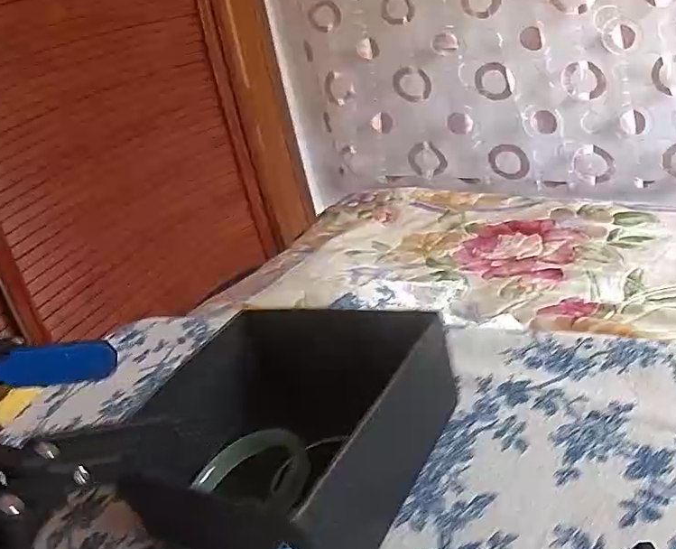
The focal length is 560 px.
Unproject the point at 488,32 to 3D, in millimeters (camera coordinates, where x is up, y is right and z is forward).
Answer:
(916, 490, 1864)

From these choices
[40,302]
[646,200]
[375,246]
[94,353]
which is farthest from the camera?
[646,200]

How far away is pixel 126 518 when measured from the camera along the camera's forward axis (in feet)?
0.90

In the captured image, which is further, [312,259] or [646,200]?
[646,200]

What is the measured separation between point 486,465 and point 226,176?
1.25 meters

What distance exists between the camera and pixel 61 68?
97.2 cm

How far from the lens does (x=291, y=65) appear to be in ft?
7.60

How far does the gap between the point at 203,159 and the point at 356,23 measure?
1.13 meters

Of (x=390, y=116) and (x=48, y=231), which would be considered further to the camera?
(x=390, y=116)

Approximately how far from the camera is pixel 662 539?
0.538 ft

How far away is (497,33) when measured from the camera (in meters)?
1.85

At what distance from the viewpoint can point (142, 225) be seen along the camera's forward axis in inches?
45.89

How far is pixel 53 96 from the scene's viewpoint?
0.96 meters

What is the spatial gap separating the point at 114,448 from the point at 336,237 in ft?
3.88

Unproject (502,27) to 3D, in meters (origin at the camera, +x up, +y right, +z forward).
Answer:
(0.926, 0.529, 1.828)

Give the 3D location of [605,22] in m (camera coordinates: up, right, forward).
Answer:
(0.930, 0.837, 1.632)

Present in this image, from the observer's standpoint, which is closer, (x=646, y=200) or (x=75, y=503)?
(x=75, y=503)

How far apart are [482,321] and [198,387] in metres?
0.67

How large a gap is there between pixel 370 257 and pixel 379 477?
1.04 metres

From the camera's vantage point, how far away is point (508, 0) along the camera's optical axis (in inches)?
69.74

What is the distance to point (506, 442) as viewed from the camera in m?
0.24

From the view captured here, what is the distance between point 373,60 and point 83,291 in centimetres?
153.6

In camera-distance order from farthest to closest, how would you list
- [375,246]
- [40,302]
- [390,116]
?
[390,116]
[375,246]
[40,302]
